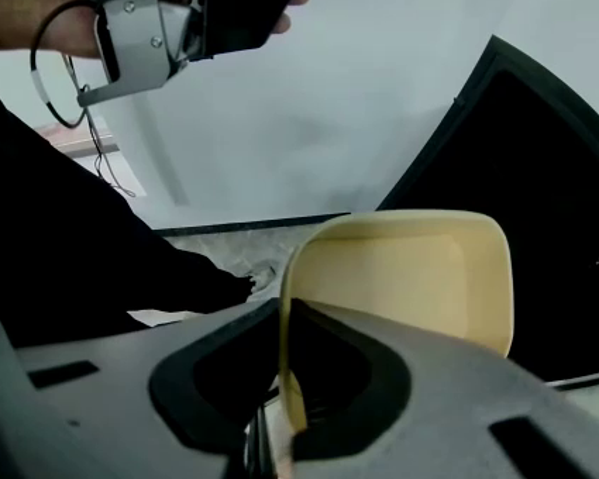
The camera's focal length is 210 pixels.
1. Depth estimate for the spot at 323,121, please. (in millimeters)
626 mm
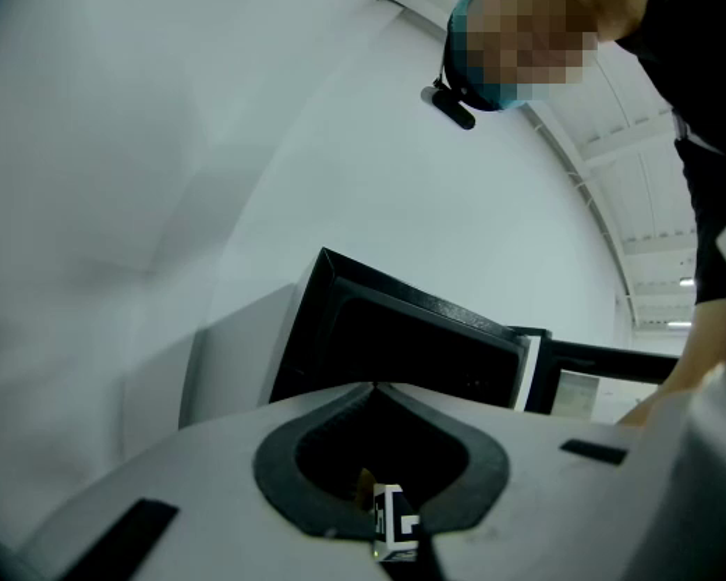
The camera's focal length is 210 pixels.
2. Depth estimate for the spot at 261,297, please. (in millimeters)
486 mm
